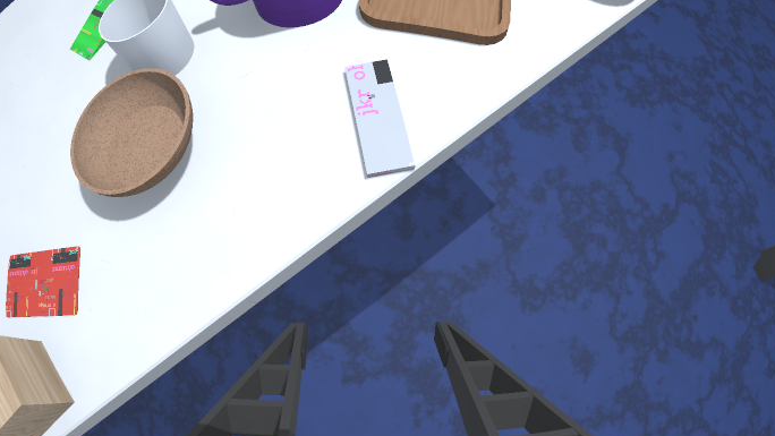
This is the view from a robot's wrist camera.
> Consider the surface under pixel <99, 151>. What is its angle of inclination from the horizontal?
roughly 51°
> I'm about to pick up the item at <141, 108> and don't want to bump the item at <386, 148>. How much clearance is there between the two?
roughly 113mm
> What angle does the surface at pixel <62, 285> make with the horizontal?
roughly 0°
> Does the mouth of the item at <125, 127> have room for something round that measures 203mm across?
no
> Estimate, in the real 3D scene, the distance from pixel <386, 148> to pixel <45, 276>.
roughly 283mm
